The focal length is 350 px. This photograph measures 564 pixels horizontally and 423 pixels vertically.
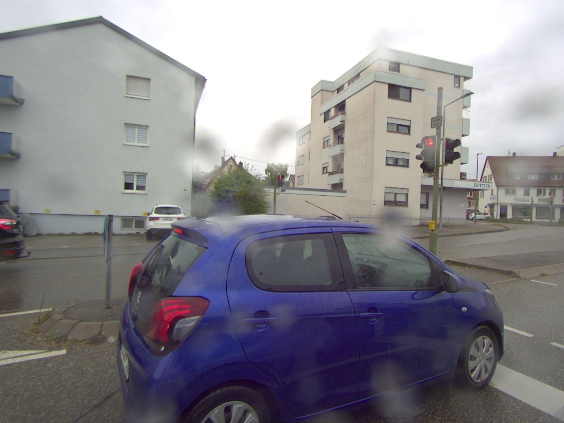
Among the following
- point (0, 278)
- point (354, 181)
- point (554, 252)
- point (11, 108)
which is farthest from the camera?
point (354, 181)

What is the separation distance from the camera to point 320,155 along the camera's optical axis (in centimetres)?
3858

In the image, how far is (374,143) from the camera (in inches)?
1154

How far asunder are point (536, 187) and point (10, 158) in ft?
259

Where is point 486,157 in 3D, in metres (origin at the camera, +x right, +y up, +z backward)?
(42.62, 10.89, -71.85)

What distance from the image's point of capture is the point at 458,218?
3452 cm

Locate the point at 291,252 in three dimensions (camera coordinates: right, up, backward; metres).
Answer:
(0.09, -0.36, -3.14)

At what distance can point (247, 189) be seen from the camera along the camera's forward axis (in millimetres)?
16905

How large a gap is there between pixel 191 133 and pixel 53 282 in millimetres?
10790

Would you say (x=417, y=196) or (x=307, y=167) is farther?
(x=307, y=167)

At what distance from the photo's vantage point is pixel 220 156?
68.6 metres

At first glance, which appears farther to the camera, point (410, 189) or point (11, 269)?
point (410, 189)

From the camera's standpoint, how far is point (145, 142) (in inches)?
794

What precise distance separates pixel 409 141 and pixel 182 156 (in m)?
20.0

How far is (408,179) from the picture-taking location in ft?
99.7

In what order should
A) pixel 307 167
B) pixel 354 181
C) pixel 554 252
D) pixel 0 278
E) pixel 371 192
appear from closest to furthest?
1. pixel 0 278
2. pixel 554 252
3. pixel 371 192
4. pixel 354 181
5. pixel 307 167

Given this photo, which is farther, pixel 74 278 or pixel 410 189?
pixel 410 189

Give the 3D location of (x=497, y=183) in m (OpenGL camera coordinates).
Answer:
(42.20, 5.27, -67.46)

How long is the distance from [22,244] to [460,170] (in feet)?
120

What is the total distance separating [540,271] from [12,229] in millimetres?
12131

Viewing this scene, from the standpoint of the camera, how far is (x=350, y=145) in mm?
32529

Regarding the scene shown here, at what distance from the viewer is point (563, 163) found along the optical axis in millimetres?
67704

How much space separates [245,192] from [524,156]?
74.8 metres
